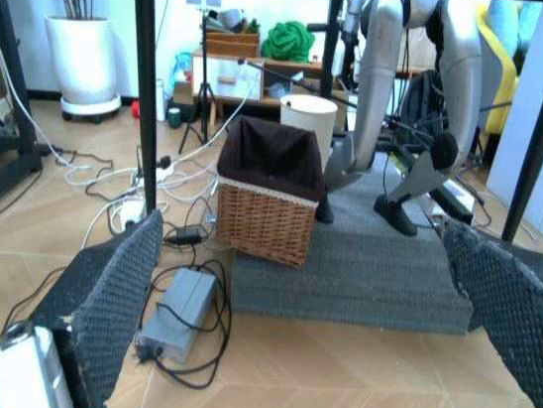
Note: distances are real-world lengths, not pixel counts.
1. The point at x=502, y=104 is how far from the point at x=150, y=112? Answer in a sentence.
The distance separating the point at x=150, y=112 and the point at x=502, y=104 is roughly 187.7cm.
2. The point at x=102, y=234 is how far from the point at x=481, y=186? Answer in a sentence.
The distance separating the point at x=481, y=186 and the point at x=102, y=234 is roughly 206.2cm.
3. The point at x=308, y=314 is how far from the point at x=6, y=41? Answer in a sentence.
The distance separating the point at x=6, y=41 and the point at x=308, y=314 is roughly 154.3cm.
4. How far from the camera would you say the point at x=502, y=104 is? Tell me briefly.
The camera is separated from the point at x=502, y=104 by 179.9cm.
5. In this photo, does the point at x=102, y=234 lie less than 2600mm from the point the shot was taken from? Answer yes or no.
yes
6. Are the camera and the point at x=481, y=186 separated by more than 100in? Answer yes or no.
no
